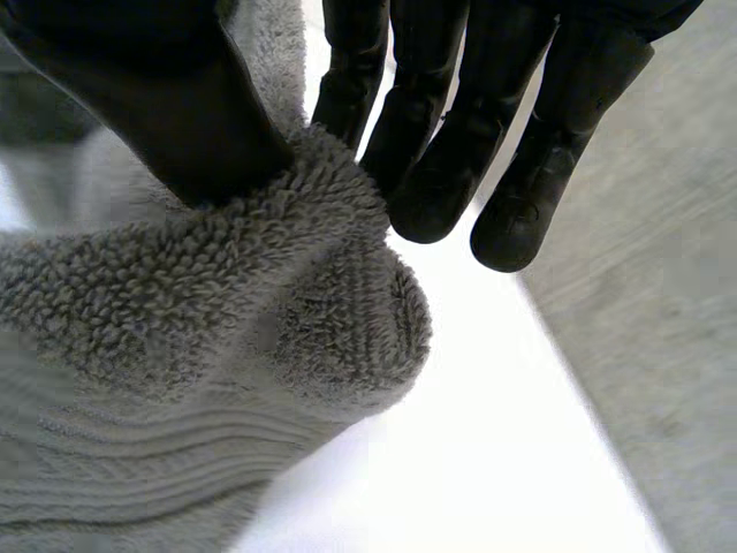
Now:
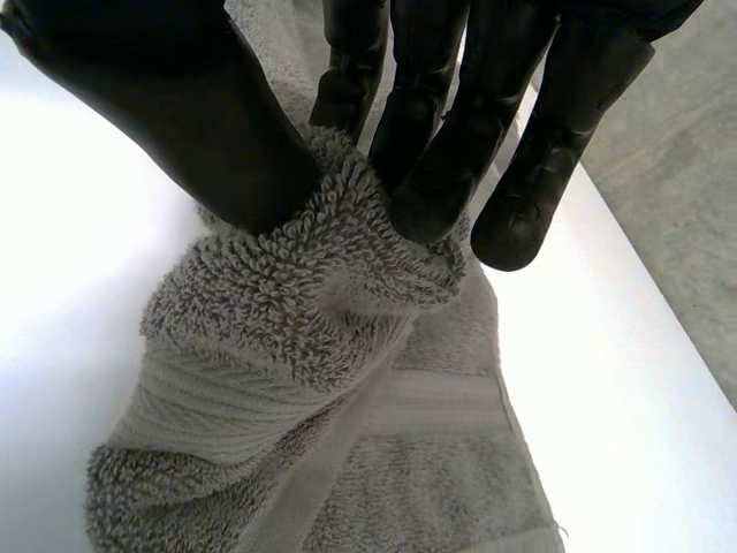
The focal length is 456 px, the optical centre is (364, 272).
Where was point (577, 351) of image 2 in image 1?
[493, 502]
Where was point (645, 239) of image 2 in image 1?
[582, 367]
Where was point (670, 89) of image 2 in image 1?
[598, 229]
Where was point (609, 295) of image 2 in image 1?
[538, 432]
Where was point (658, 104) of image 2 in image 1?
[588, 241]
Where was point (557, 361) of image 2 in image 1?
[469, 515]
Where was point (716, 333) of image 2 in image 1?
[650, 468]
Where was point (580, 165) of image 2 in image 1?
[524, 290]
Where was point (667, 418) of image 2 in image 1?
out of view
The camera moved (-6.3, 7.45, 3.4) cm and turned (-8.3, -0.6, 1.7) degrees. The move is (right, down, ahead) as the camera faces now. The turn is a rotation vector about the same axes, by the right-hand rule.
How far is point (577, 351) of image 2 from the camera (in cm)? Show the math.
Same point in image 1: (493, 502)
Lens distortion: small
With the camera's turn undone = (493, 502) rotated by (8.3, 0.6, -1.7) degrees = (496, 421)
Disparity in x = 496 - 577 = -81 px
Pixels from centre = 496 - 364 = 132 px
Depth = (focal length * move right - pixels from centre * move ahead) / disparity = (456 * (-6.3) - 132 * 3.4) / (-81) = (-2872.8 - 448.8) / (-81) = -3321.6 / (-81) = 41.0 cm
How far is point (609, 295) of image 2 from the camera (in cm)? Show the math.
Same point in image 1: (538, 432)
Lens distortion: small
With the camera's turn undone = (538, 432) rotated by (8.3, 0.6, -1.7) degrees = (540, 356)
Disparity in x = 540 - 609 = -69 px
Pixels from centre = 540 - 364 = 176 px
Depth = (focal length * move right - pixels from centre * move ahead) / disparity = (456 * (-6.3) - 176 * 3.4) / (-69) = (-2872.8 - 598.4) / (-69) = -3471.2 / (-69) = 50.3 cm
